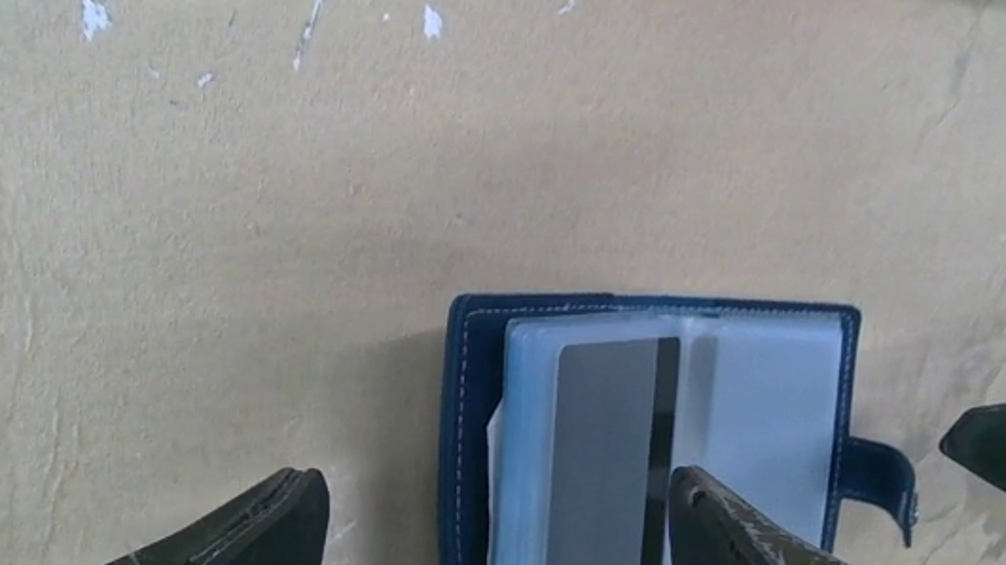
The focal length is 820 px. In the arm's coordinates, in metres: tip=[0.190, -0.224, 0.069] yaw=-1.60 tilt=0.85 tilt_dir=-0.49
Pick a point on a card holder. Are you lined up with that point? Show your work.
Card holder: pixel (622, 387)
Spot straight below the gripper: (443, 455)
Gap right in the image ~ 0.052 m
Gap up in the image ~ 0.010 m
Image right, in the arm's axes = (cos(yaw), sin(yaw)) = (cos(-1.60), sin(-1.60)) = (-0.029, -1.000)
Image up, in the arm's axes = (-sin(yaw), cos(yaw)) = (1.000, -0.029)
Move = gap right * image right + gap up * image up = 0.052 * (-0.029, -1.000) + 0.010 * (1.000, -0.029) = (0.008, -0.052) m
New position = tip + move = (0.190, -0.224) + (0.008, -0.052) = (0.198, -0.276) m
Length of the move = sqrt(0.008**2 + (-0.052)**2) = 0.053 m
Lined up (within 0.02 m)? 0.053 >= 0.02, so no
